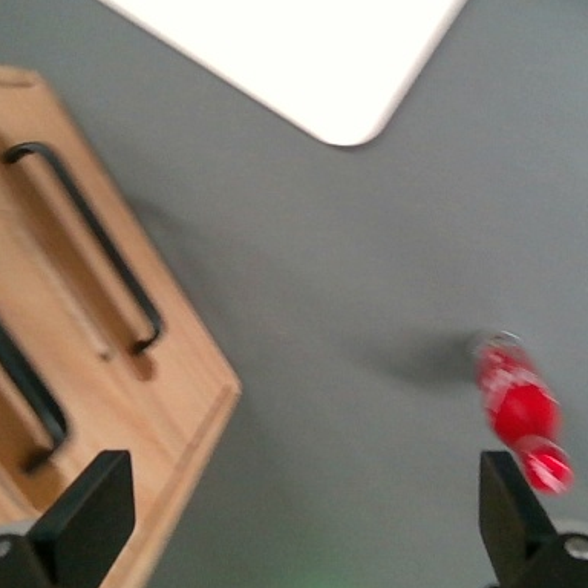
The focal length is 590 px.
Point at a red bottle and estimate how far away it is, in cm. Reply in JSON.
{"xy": [521, 405], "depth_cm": 43.5}
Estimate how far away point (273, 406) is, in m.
0.59
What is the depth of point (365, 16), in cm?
48.5
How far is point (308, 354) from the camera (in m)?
0.57
